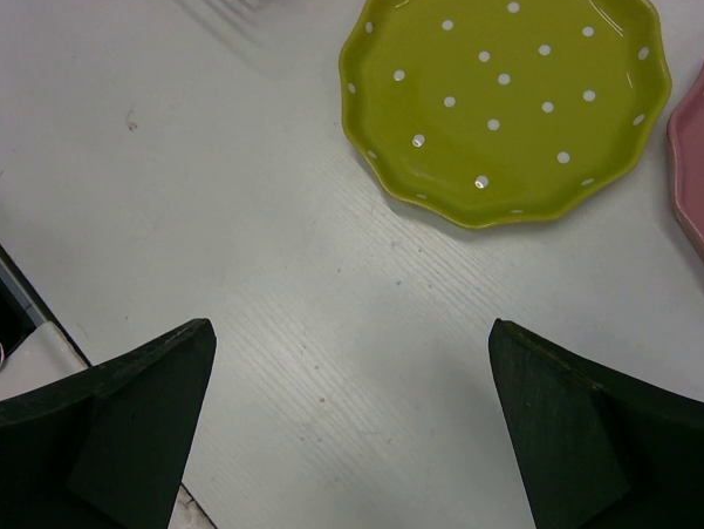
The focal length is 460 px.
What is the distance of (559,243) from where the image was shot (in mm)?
279

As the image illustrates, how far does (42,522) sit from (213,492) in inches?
9.88

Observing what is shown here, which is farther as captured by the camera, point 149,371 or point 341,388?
point 341,388

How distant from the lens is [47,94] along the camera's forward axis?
359 mm

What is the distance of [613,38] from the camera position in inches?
11.11

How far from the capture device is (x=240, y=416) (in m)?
0.297

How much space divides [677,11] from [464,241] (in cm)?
19.4

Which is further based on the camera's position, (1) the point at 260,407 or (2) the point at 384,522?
(1) the point at 260,407

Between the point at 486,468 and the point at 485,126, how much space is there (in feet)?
0.679

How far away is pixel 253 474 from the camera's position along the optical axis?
0.954ft

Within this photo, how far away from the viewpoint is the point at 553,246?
0.279 meters

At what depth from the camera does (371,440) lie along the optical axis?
0.924ft

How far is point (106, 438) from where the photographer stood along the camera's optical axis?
8.6 cm

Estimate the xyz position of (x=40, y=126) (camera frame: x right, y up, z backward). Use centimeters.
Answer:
(-24.5, 10.8, -35.6)

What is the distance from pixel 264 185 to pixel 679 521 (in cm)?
28.8

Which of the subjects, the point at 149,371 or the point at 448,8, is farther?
the point at 448,8

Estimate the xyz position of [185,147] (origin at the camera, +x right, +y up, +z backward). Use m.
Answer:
(-0.120, 0.085, -0.331)
